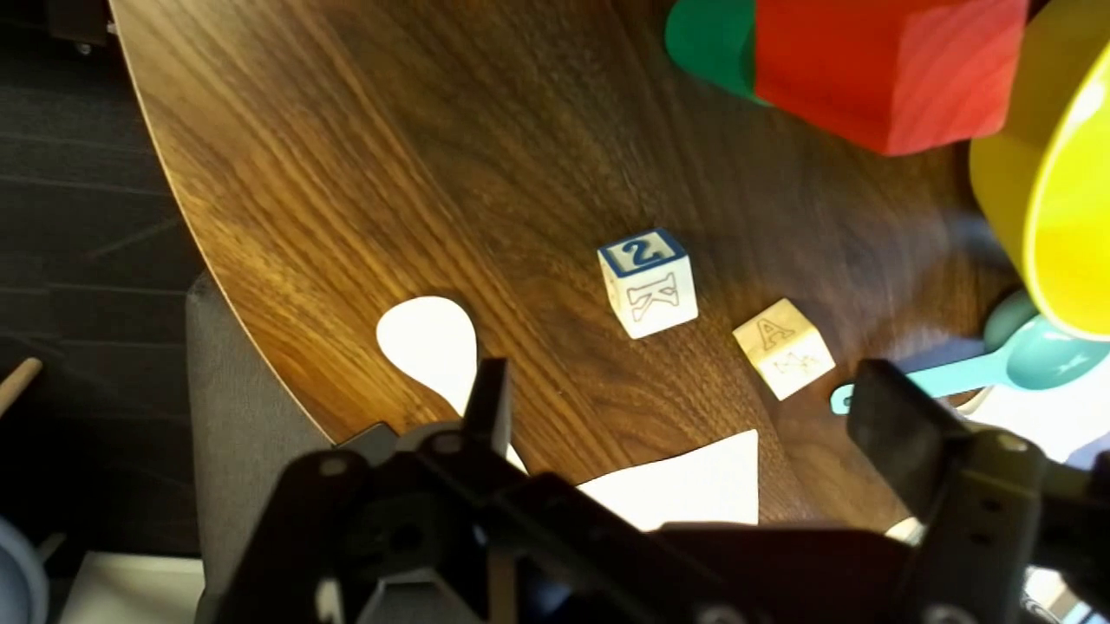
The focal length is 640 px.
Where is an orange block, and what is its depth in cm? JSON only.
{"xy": [888, 70], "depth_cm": 13.2}
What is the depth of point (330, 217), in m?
0.239
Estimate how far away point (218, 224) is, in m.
0.231
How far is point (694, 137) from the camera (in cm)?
25.7
